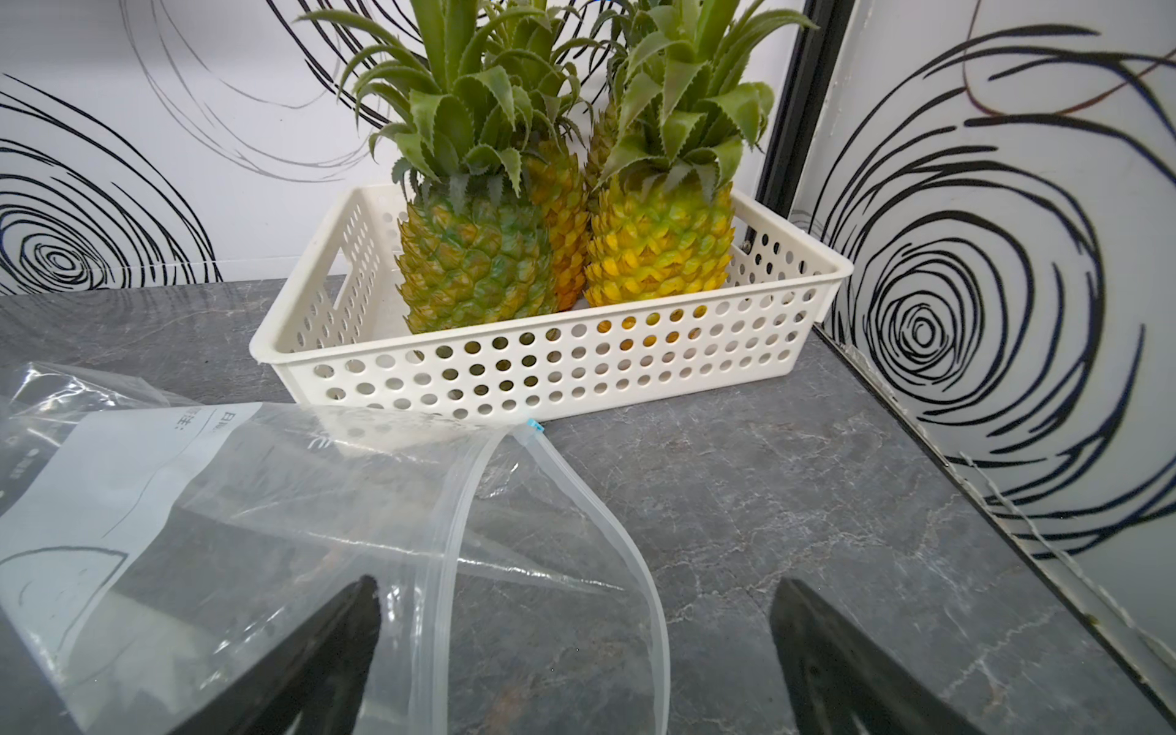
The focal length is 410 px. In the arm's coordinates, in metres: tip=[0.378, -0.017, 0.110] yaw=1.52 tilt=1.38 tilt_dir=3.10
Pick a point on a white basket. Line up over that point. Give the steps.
White basket: pixel (582, 361)
Spot straight below the gripper: (588, 733)
Offset right in the image ≈ -0.001 m
Offset up in the image ≈ 0.154 m
Image right, in the arm's axes = (cos(yaw), sin(yaw)) = (cos(1.52), sin(1.52)) = (0.051, 0.999)
Image up, in the arm's axes = (-sin(yaw), cos(yaw)) = (-0.999, 0.051)
Move = offset right × image right + offset up × image up = -0.001 × (0.051, 0.999) + 0.154 × (-0.999, 0.051) = (-0.154, 0.007) m
New position = tip + move = (0.378, -0.017) + (-0.154, 0.007) = (0.224, -0.010) m
Length of the move = √((-0.154)² + 0.007²) = 0.154 m
Already lined up (within 0.02 m)? 0.154 ≥ 0.02, so no
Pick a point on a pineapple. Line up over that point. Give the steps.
Pineapple: pixel (671, 164)
Spot straight below the gripper: (588, 733)
Offset right in the image ≈ 0.050 m
Offset up in the image ≈ 0.186 m
Image right, in the arm's axes = (cos(yaw), sin(yaw)) = (cos(1.52), sin(1.52)) = (0.051, 0.999)
Image up, in the arm's axes = (-sin(yaw), cos(yaw)) = (-0.999, 0.051)
Move = offset right × image right + offset up × image up = 0.050 × (0.051, 0.999) + 0.186 × (-0.999, 0.051) = (-0.183, 0.059) m
New position = tip + move = (0.378, -0.017) + (-0.183, 0.059) = (0.195, 0.042) m
Length of the move = √((-0.183)² + 0.059²) = 0.192 m
Already lined up (within 0.02 m)? 0.192 ≥ 0.02, so no
